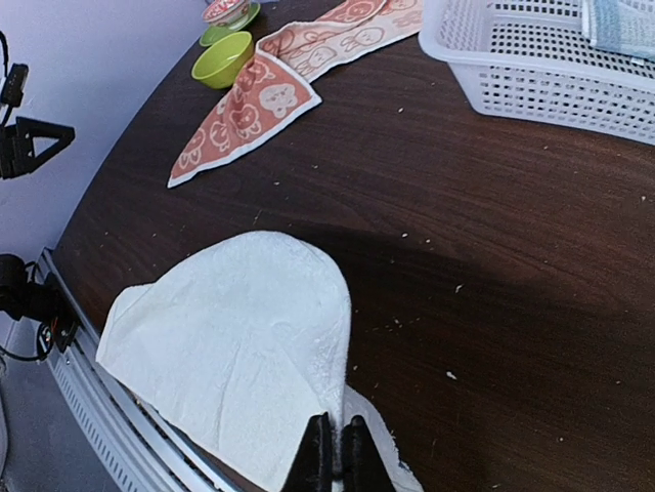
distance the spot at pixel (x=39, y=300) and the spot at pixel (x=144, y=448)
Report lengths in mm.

324 millimetres

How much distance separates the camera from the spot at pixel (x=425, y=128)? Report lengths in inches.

13.2 inches

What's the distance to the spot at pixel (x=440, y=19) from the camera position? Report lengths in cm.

25.5 centimetres

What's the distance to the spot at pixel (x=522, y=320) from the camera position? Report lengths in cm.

23.2 centimetres

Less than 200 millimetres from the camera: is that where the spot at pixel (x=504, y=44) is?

nope

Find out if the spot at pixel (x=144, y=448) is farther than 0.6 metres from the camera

nope

